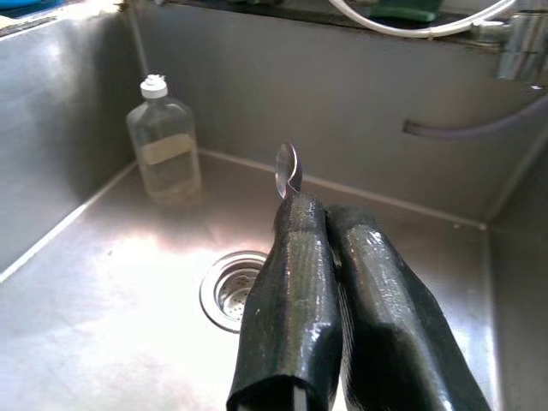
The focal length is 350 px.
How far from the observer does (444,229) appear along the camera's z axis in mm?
450

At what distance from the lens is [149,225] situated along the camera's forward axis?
1.506 feet

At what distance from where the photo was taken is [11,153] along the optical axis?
0.358 m

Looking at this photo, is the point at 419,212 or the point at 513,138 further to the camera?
the point at 419,212

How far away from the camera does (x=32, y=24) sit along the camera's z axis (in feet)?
1.131

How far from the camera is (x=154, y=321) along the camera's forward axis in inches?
14.33

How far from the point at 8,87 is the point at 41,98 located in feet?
0.112

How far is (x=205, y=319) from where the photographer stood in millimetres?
368

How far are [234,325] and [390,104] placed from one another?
30.6 centimetres

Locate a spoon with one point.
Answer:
[287, 171]

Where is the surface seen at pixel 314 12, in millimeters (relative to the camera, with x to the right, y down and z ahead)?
(43, -206, 370)

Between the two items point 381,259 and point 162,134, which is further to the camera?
point 162,134

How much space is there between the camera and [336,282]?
0.227 ft

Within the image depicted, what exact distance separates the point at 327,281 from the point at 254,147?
18.66 inches

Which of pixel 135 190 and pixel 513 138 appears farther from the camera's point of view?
pixel 135 190

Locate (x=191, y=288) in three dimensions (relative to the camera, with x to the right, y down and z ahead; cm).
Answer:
(-9.6, 10.0, 39.4)

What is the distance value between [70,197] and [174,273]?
17.6cm

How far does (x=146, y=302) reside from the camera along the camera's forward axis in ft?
1.246
